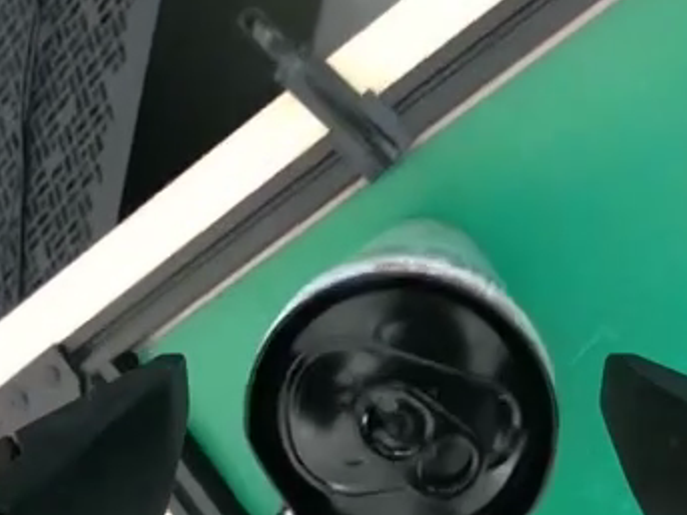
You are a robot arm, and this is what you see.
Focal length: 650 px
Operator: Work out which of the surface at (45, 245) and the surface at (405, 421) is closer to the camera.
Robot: The surface at (405, 421) is nearer the lens.
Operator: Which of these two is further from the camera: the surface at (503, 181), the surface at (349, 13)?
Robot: The surface at (349, 13) is the farther one.
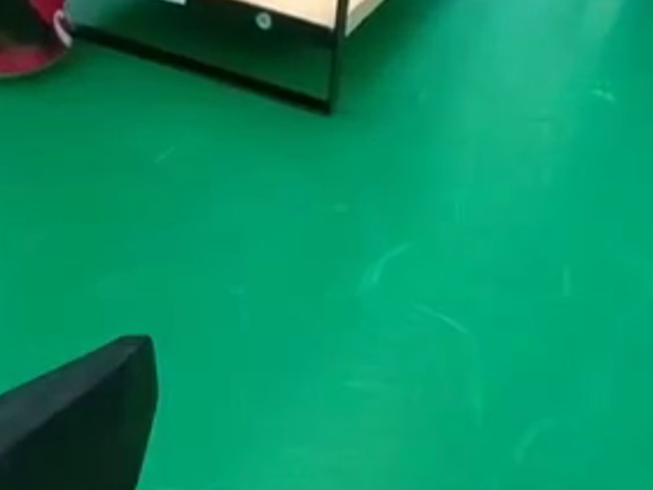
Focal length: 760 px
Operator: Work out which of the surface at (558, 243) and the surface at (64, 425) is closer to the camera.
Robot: The surface at (64, 425) is nearer the lens.
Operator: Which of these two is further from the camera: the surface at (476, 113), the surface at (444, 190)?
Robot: The surface at (476, 113) is the farther one.
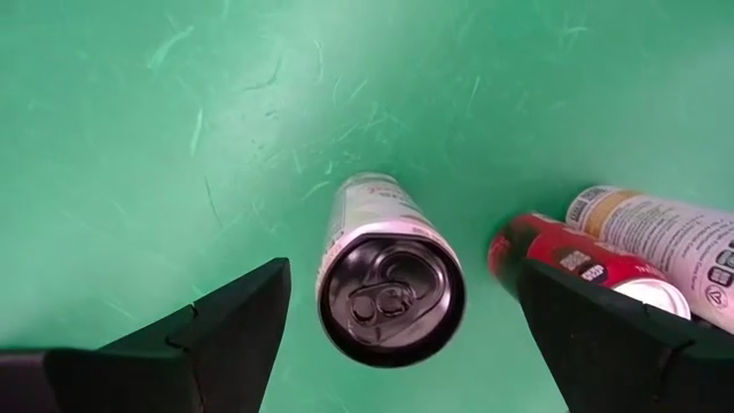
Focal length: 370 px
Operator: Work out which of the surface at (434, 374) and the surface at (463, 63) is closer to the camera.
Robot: The surface at (463, 63) is nearer the lens.
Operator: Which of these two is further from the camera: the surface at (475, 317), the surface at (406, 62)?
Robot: The surface at (475, 317) is the farther one.
